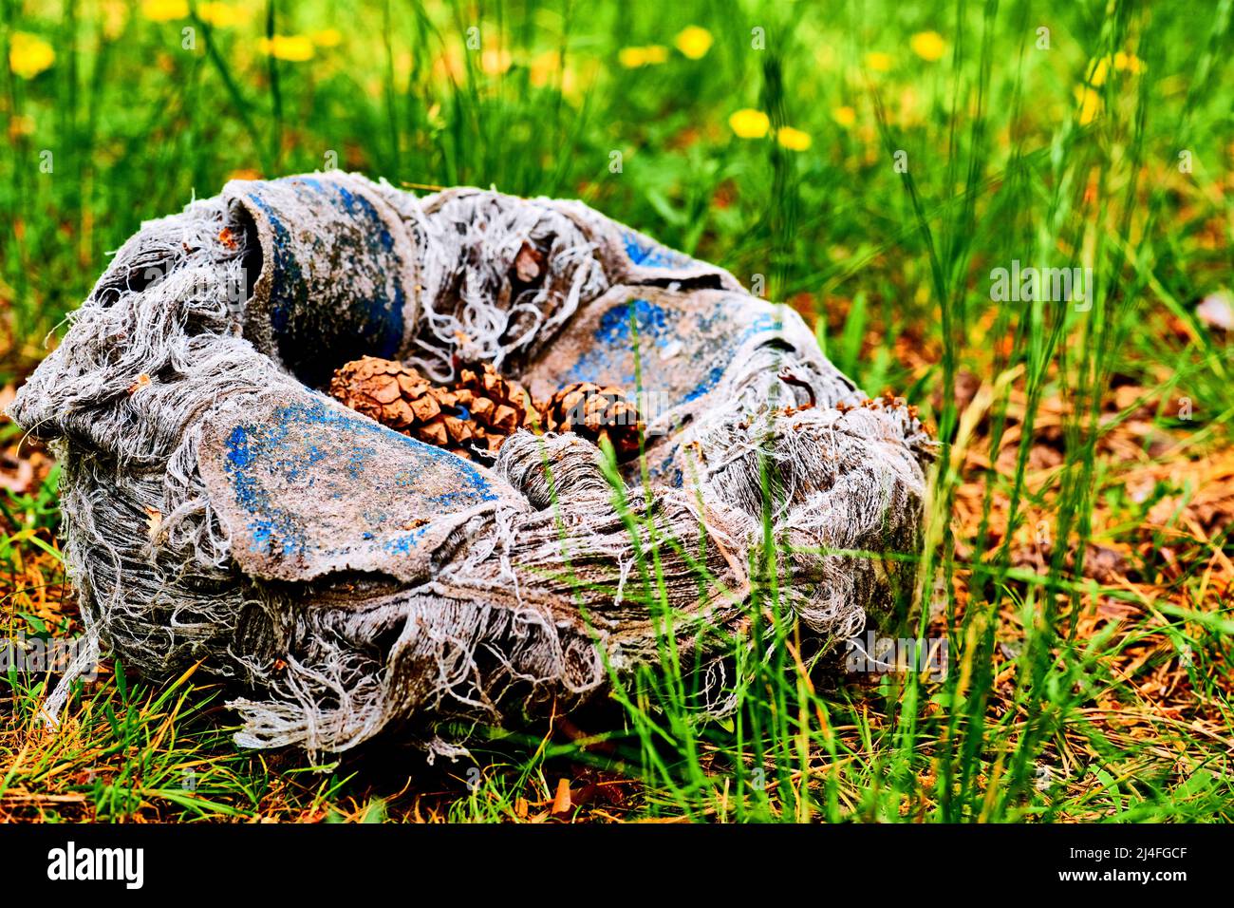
How far does the surface at (907, 490) sit from the blue faded ball panel at (336, 489) in cm? Digits only.
13.6

What is the direct line distance between the surface at (396, 264) and the torn old ball at (418, 519) in cm? Digits only.
11.0

Compute the depth of the torn old ball at (418, 519) in camera coordinates. I need it in cm. Digits only.
37.8

How far does the camera sit from the surface at (449, 470) in cm? Digits only.
39.2

